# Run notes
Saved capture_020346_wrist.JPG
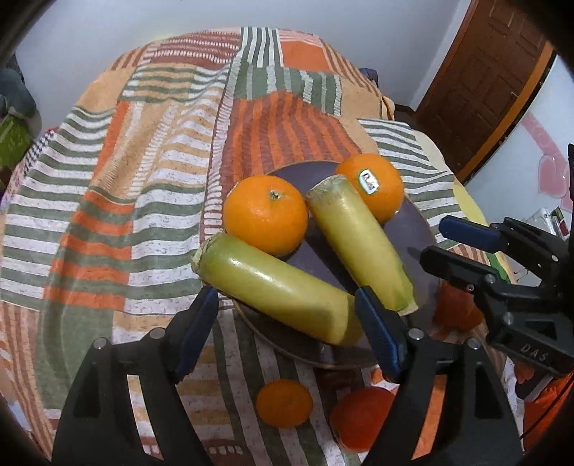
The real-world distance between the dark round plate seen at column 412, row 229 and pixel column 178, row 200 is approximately 224 mm.
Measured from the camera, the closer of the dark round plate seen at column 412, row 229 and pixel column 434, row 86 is the dark round plate seen at column 412, row 229.
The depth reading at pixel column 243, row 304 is 140 mm.
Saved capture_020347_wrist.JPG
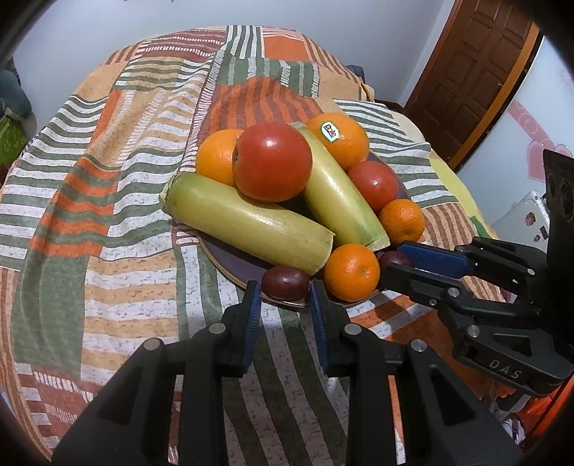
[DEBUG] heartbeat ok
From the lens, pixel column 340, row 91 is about 393 mm away.
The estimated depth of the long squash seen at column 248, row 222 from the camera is 125 mm.
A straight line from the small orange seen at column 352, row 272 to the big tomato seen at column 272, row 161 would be 72 mm long.
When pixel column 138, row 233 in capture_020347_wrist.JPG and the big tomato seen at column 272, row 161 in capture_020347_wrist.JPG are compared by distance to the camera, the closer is the big tomato seen at column 272, row 161 in capture_020347_wrist.JPG.
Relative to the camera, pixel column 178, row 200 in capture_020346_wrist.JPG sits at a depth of 181 mm.
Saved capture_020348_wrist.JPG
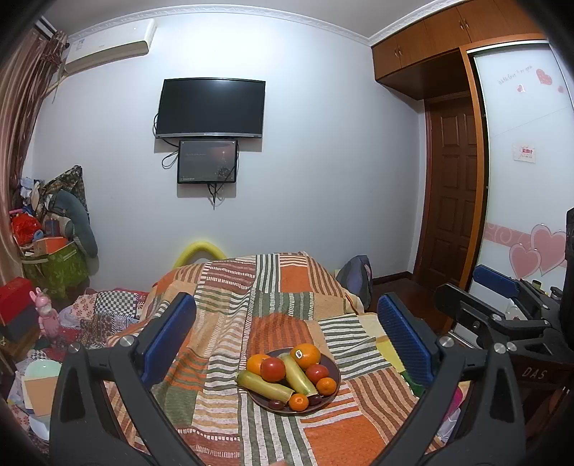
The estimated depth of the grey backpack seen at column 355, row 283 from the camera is 1618 mm.
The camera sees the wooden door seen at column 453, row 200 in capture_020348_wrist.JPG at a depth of 1611 mm.
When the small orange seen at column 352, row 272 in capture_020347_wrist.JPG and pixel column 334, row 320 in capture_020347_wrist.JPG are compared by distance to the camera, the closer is pixel column 334, row 320 in capture_020347_wrist.JPG.
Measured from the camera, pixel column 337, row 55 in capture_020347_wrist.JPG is 1153 mm away.
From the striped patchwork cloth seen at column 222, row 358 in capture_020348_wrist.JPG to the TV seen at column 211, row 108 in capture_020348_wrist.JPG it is 1395 mm.
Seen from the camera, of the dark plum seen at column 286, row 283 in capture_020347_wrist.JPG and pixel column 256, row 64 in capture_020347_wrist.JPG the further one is pixel column 256, row 64 in capture_020347_wrist.JPG.
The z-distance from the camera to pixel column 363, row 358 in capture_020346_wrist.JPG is 126 mm.
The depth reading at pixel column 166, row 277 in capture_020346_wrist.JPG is 146 mm.
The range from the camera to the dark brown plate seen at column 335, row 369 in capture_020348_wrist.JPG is 391 mm.
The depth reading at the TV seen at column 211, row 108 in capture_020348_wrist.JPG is 1221 mm.
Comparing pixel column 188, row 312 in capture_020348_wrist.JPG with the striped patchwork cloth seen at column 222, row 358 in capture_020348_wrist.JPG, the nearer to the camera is pixel column 188, row 312 in capture_020348_wrist.JPG.
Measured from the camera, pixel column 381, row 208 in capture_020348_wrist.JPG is 1897 mm away.
